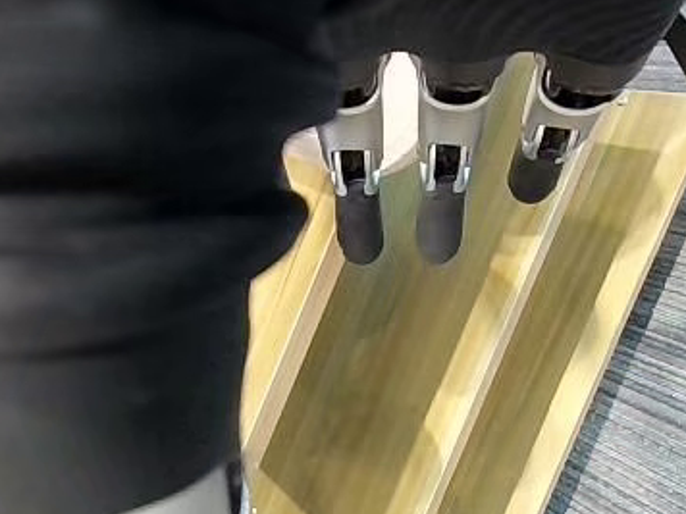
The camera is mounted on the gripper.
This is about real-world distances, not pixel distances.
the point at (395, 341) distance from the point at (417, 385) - 1.5 inches.
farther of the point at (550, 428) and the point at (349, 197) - The point at (550, 428).
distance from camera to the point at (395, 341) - 17.6 inches.
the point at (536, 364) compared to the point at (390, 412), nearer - The point at (390, 412).
